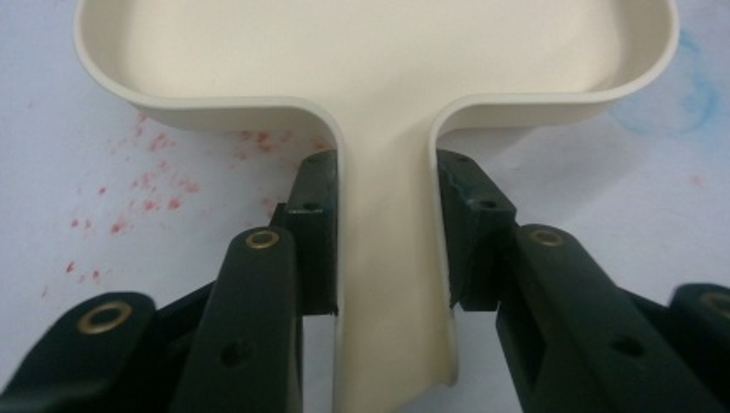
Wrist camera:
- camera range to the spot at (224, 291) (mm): 58
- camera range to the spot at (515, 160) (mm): 145
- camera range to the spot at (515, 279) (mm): 70
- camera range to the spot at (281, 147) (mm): 150
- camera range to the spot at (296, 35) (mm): 119
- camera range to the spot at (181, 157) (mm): 152
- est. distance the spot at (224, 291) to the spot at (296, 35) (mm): 91
